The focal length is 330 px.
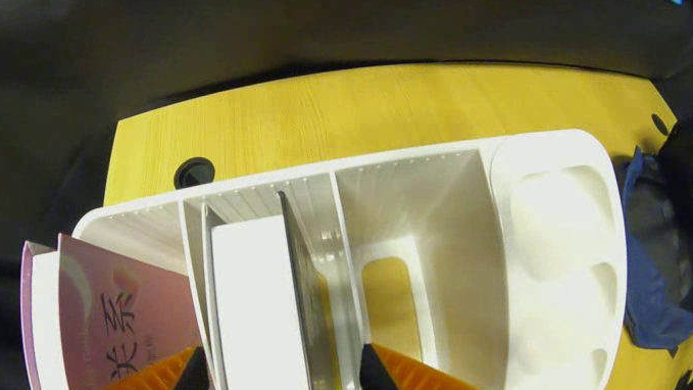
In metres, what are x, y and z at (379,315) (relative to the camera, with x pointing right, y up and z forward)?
(0.036, -0.132, 0.299)

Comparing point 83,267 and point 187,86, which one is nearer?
point 83,267

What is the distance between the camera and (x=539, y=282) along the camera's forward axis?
0.516 ft

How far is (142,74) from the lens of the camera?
29.0 cm

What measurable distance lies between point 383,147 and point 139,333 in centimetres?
32.9

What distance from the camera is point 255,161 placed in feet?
1.226

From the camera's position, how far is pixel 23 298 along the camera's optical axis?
81 mm

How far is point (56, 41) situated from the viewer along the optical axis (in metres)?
0.182

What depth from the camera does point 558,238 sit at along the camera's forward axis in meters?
0.167

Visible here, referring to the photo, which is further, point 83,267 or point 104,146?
point 104,146

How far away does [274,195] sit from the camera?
0.546ft

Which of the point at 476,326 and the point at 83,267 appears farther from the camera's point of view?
the point at 476,326

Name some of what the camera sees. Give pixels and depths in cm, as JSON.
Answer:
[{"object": "white book", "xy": [266, 356], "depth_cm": 8.2}, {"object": "wooden table", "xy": [403, 107], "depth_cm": 40.6}, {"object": "pink book", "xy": [122, 326], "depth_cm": 11.6}, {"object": "white bookshelf", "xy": [546, 254], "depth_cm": 16.2}]

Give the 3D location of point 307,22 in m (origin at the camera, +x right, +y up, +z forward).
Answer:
(-0.030, 0.201, 0.293)

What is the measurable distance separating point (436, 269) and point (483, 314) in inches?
3.82

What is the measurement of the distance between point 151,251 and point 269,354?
0.171 m

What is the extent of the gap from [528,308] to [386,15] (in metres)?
0.324

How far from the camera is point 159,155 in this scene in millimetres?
377
